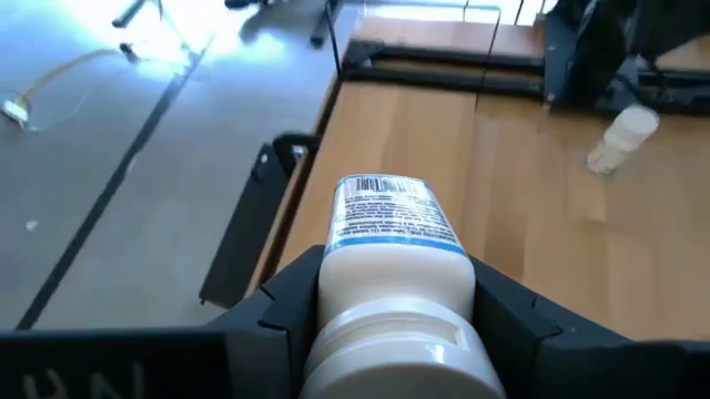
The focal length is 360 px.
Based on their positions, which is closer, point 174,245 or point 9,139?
point 174,245

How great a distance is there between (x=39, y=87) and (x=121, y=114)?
2.021ft

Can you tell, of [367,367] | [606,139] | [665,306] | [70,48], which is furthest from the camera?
[70,48]

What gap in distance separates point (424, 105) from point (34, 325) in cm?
158.2

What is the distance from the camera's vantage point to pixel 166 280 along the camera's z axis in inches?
51.56

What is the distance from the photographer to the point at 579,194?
0.465 m

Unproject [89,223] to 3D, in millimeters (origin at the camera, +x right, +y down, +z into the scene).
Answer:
(-1111, 85, 1470)

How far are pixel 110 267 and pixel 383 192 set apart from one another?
5.226 feet

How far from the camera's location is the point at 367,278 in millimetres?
81

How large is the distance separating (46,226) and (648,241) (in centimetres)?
196.7

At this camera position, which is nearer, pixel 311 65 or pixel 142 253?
pixel 142 253

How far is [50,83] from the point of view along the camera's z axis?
6.293 ft

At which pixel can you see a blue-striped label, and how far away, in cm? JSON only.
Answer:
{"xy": [391, 214], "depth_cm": 10.1}

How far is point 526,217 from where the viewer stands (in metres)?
0.458

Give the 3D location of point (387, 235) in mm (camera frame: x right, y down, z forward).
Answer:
(7, 8, 90)

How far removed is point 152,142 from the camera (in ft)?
5.401

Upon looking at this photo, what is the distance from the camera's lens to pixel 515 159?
50.0cm

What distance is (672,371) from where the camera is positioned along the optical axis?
3.5cm
